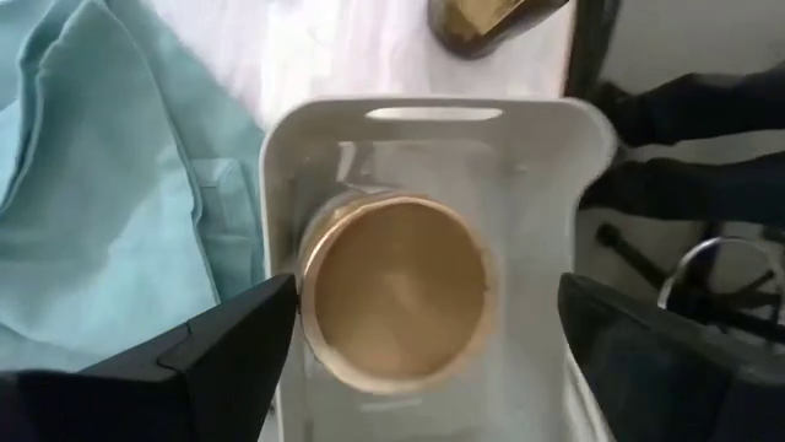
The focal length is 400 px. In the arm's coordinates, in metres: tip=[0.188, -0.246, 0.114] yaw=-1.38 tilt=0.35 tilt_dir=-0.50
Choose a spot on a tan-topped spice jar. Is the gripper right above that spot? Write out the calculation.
Tan-topped spice jar: pixel (393, 289)
Spot straight below the gripper: (418, 283)
Gap right in the image ≈ -0.008 m
Gap up in the image ≈ -0.001 m
Image right, in the arm's axes = (cos(yaw), sin(yaw)) = (cos(-1.38), sin(-1.38)) = (0.190, -0.982)
Image up, in the arm's axes = (-sin(yaw), cos(yaw)) = (0.982, 0.190)
Move = gap right · image right + gap up · image up = -0.008 · (0.190, -0.982) + (-0.001) · (0.982, 0.190) = (-0.003, 0.008) m
Target = tip + move = (0.188, -0.246) + (-0.003, 0.008) = (0.185, -0.238) m
Distance to move = √((-0.003)² + 0.008²) = 0.009 m
Lined up (within 0.02 m)? 0.009 < 0.02, so yes
